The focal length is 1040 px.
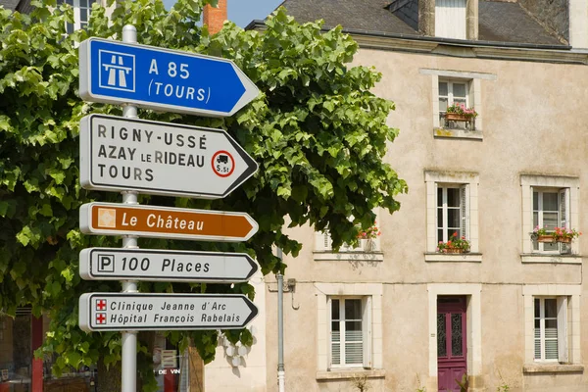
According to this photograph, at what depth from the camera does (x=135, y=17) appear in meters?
10.4

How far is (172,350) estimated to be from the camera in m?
20.5

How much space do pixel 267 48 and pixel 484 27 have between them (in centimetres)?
1413

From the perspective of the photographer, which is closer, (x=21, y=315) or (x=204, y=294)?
(x=204, y=294)

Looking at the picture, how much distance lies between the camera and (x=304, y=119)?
1066 cm

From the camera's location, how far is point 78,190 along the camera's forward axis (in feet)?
32.7

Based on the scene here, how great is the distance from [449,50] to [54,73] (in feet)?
44.0

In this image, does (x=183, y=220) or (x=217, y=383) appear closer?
(x=183, y=220)

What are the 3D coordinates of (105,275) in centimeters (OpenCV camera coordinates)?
(-105, 44, 577)

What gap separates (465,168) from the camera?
72.7ft

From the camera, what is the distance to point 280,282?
20.4 m

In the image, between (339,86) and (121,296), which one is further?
(339,86)

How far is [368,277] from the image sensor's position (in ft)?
69.7

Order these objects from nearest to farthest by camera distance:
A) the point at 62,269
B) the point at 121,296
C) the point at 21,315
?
the point at 121,296, the point at 62,269, the point at 21,315

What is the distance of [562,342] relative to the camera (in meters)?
22.8

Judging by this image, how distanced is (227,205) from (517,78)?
13598 mm

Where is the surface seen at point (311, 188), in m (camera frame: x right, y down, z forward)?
(0.18, -0.08, 10.69)

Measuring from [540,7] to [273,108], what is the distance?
15.7 metres

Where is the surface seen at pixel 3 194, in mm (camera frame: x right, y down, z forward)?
(-2903, -15, 10375)

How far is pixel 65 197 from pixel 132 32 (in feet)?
13.8

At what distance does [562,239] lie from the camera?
2230 centimetres

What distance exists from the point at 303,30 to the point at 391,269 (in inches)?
445

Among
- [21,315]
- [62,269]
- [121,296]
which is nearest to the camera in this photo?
[121,296]
